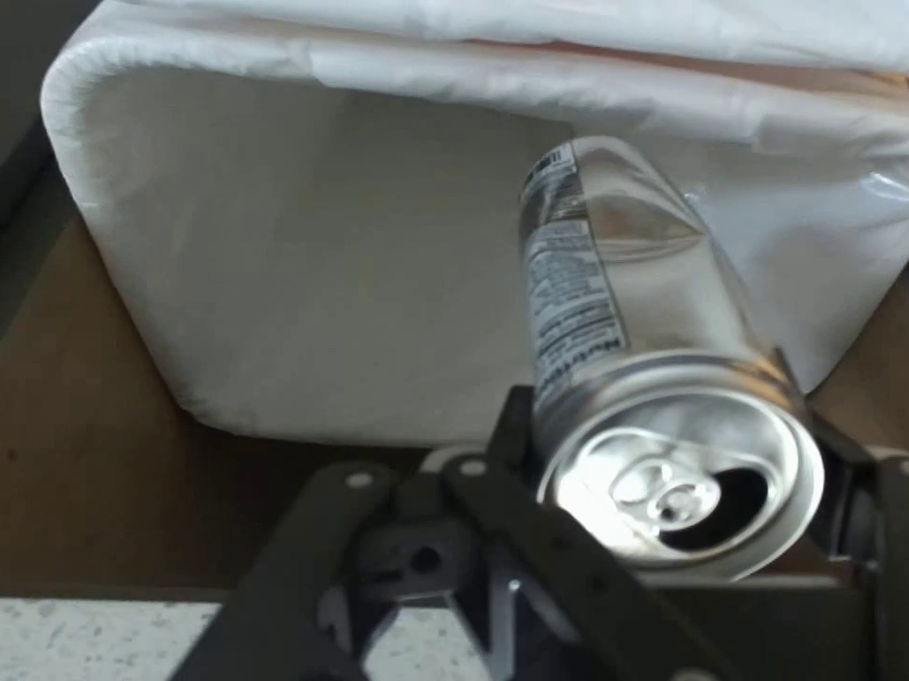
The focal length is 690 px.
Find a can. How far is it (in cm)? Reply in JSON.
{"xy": [652, 312], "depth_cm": 14.4}
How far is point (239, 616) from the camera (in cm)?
8.6
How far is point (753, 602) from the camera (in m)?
0.09
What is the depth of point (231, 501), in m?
0.42
